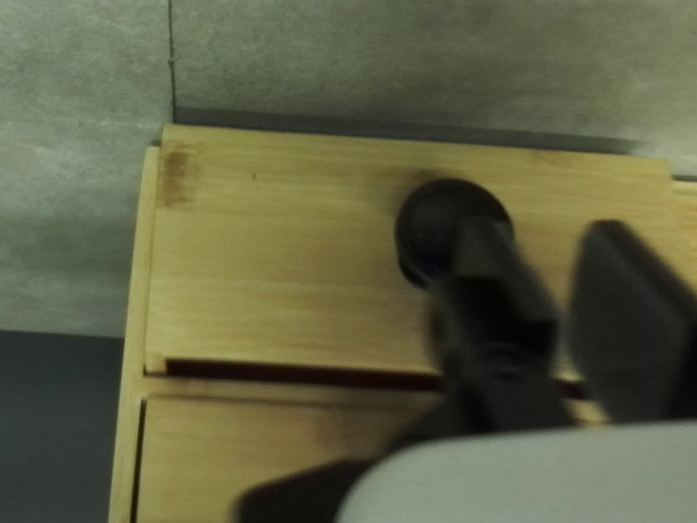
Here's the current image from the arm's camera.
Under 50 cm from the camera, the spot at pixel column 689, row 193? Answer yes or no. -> yes
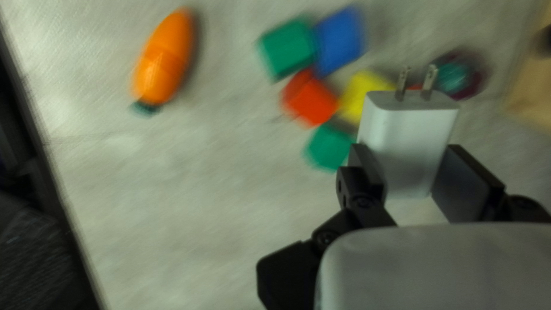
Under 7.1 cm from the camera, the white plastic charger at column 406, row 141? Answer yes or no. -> no
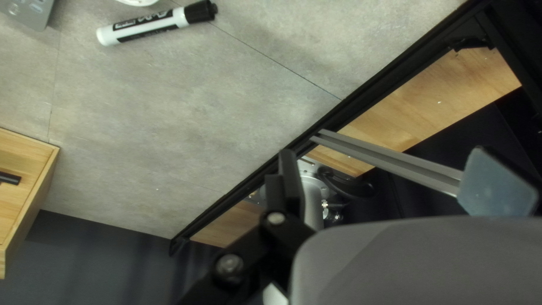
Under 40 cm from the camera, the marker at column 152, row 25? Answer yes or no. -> yes
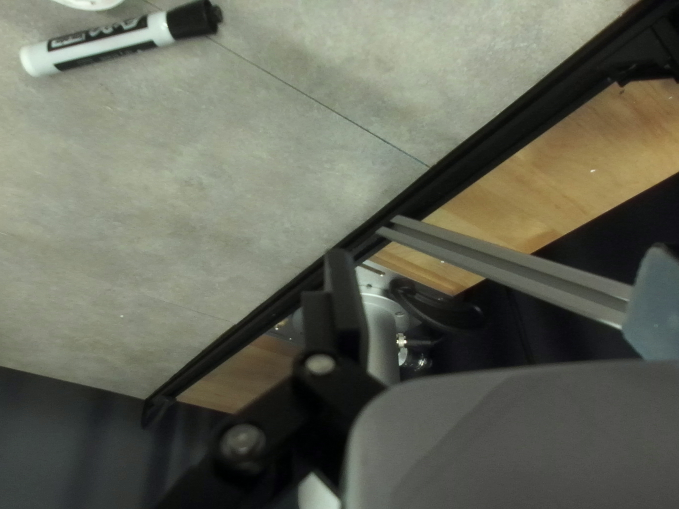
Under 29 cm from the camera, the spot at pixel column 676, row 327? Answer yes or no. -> yes
